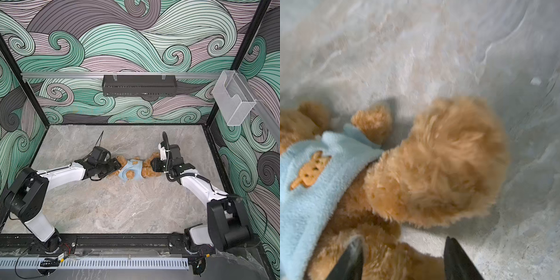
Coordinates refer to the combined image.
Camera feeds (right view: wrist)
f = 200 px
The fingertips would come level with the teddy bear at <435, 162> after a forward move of 0.04 metres.
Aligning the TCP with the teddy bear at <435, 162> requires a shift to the right.
